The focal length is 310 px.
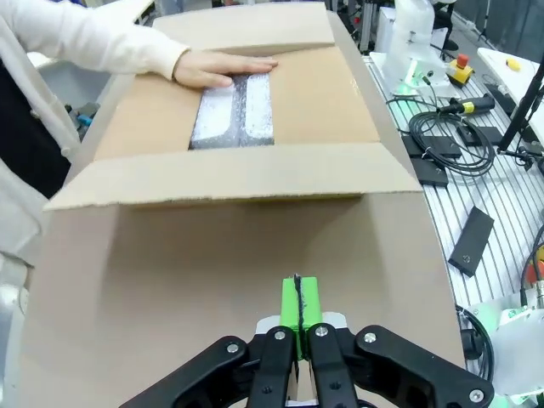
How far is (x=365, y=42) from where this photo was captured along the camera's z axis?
7.089ft

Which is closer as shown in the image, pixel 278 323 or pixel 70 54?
pixel 278 323

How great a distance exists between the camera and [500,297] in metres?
0.439

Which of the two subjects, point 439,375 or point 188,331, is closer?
point 439,375

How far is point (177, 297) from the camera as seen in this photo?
352mm

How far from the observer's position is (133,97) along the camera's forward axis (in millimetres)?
418

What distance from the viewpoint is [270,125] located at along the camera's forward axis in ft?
1.233

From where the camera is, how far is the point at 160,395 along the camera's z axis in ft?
0.252

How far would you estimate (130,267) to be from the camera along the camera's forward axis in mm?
376

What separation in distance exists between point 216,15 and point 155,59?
0.153 m

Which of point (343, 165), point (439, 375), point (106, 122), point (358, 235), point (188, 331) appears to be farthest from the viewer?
point (106, 122)

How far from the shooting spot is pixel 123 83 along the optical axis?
0.636 meters

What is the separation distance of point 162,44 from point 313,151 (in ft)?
1.036

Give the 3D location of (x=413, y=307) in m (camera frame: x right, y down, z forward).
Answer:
(0.171, 0.119, 0.328)

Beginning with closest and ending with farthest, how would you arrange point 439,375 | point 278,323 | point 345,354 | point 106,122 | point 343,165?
1. point 439,375
2. point 345,354
3. point 278,323
4. point 343,165
5. point 106,122

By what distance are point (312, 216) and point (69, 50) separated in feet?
1.650

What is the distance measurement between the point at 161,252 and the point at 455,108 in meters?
0.777

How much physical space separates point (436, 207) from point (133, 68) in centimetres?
63.2

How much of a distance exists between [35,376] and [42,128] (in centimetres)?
45.9

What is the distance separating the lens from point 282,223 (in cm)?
40.2

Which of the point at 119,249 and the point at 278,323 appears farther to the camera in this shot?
the point at 119,249

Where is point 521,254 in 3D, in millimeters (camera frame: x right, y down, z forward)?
(533, 99, 492)

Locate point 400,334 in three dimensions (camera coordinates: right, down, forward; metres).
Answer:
(0.150, 0.146, 0.312)
